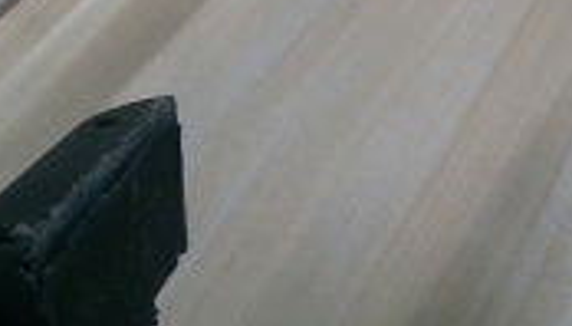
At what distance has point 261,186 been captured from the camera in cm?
14.6

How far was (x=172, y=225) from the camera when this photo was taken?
0.091 m

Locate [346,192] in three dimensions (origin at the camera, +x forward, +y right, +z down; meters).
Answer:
(0.146, 0.013, 0.006)

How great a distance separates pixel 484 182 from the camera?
0.478ft

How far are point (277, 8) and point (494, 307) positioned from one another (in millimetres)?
78

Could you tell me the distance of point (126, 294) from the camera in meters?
0.082

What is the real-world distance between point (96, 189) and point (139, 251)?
0.012 meters

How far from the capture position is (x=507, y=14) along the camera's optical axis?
157 millimetres

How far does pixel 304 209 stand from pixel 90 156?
0.070 meters

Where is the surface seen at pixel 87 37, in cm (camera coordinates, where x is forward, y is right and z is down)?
(15.7, -4.1, -2.7)

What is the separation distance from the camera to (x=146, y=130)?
3.32 inches

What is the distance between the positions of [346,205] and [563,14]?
0.068 metres

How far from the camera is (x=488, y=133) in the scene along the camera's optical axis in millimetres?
149

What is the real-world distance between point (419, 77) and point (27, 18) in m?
0.084

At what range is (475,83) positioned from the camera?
0.499ft

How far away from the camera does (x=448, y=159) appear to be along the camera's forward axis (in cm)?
14.7

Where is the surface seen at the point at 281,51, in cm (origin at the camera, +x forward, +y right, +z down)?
(15.5, -0.1, -2.4)

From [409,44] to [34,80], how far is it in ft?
0.256
